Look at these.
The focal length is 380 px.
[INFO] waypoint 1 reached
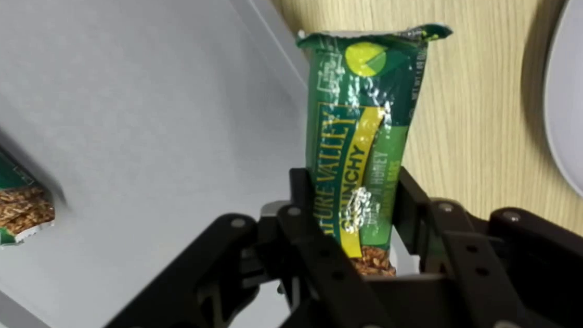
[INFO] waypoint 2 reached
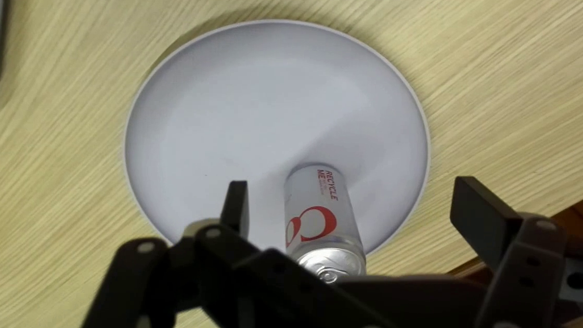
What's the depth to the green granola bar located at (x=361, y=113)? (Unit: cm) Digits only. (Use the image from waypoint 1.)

13.5

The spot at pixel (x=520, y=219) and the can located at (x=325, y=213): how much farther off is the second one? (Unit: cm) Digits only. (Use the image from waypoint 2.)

16.2

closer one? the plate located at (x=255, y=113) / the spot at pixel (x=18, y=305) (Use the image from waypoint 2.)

plate located at (x=255, y=113)

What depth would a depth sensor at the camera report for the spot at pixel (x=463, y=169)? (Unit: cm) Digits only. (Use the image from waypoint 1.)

27.8

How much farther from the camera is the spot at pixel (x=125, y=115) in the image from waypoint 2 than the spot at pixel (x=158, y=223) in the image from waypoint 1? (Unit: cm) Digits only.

5.0

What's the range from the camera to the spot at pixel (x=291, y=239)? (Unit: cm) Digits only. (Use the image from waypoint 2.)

28.0

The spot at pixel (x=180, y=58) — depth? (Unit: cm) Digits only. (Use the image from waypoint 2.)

28.4

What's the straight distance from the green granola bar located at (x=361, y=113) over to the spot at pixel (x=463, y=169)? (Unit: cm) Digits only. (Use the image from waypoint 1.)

17.5

